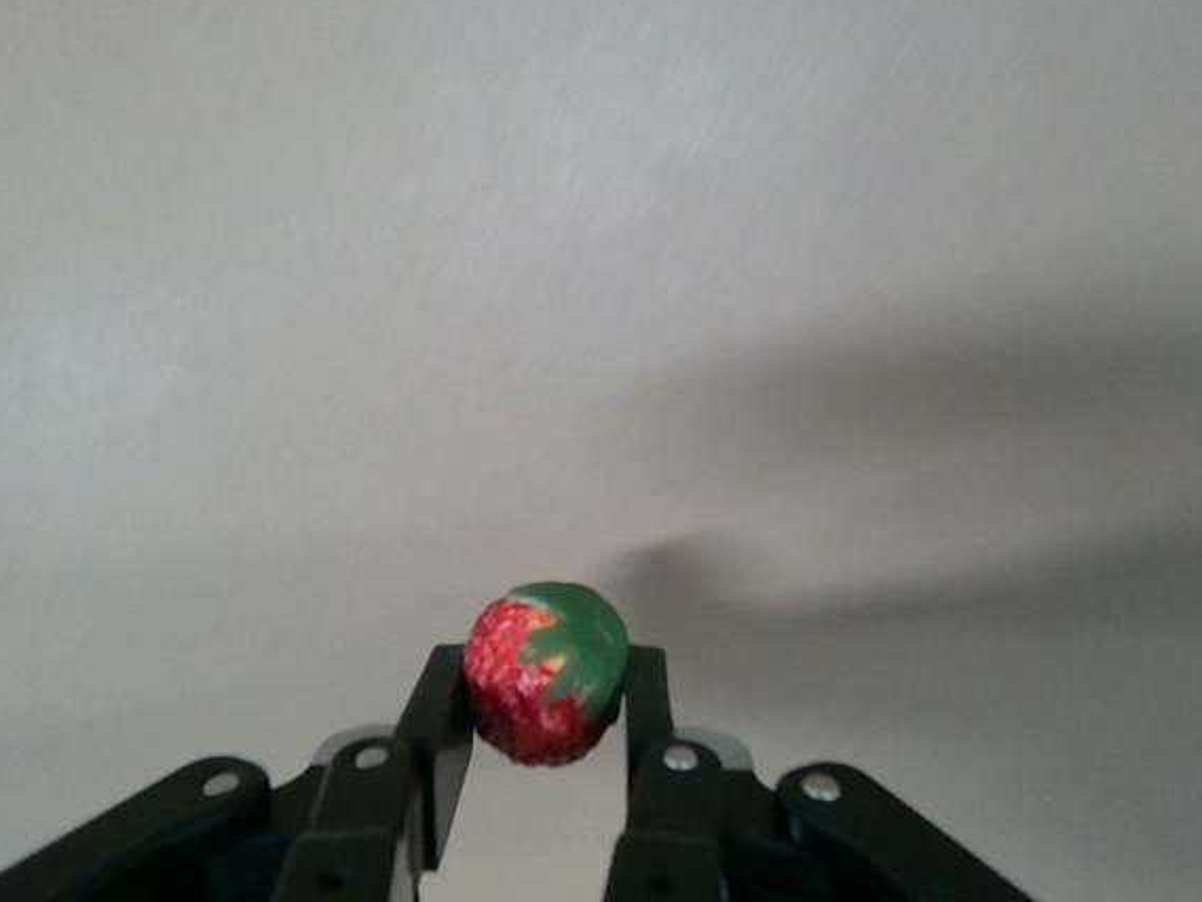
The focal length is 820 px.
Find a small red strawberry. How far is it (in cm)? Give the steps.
Position in the image: (546, 649)
Endpoints: (546, 581), (546, 763)
Apparent span = 763 - 581 = 182 px
Actual span ≈ 3.1 cm
Distance = focal length * actual span / apparent span = 820 * 3.1 / 182 = 14.0 cm
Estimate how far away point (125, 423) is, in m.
0.236
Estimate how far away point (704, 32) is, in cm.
17.6
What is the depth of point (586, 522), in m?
0.203
